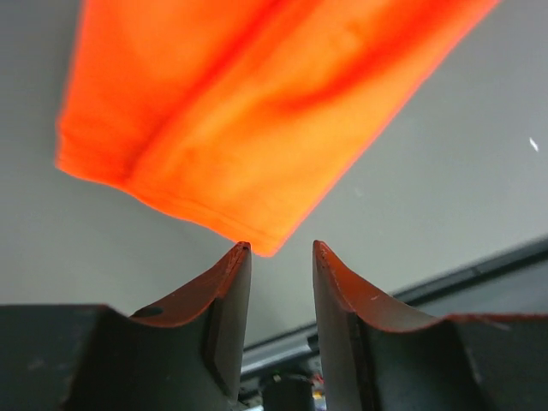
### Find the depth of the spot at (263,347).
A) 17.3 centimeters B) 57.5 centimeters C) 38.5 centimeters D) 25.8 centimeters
C) 38.5 centimeters

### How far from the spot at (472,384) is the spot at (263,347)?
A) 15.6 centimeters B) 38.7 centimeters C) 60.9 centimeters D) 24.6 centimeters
B) 38.7 centimeters

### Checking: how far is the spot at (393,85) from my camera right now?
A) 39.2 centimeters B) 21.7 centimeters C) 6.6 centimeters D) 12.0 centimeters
B) 21.7 centimeters

